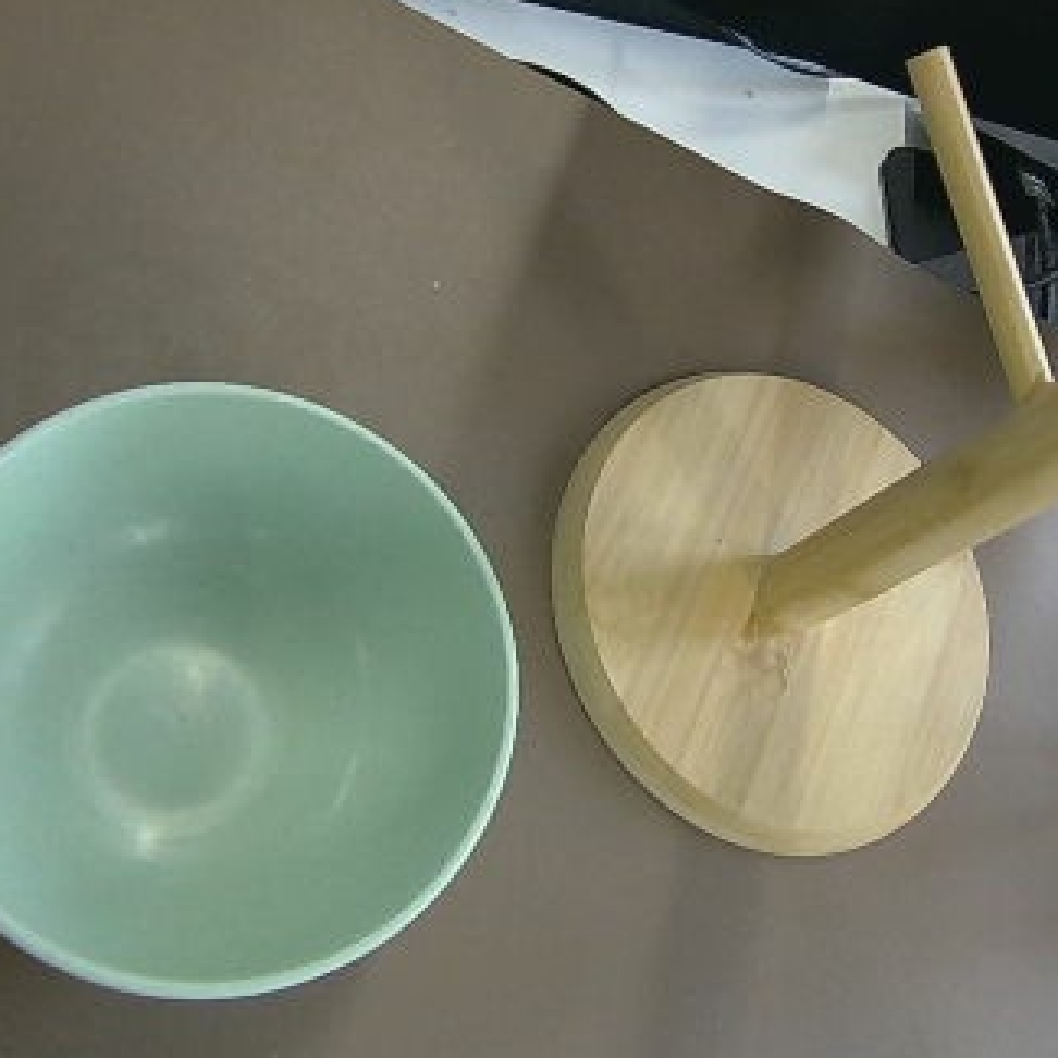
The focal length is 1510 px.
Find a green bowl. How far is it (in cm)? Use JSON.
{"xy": [200, 654], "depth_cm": 36.8}
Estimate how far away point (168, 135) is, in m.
0.435
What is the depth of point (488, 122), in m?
0.490
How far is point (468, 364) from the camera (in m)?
0.451
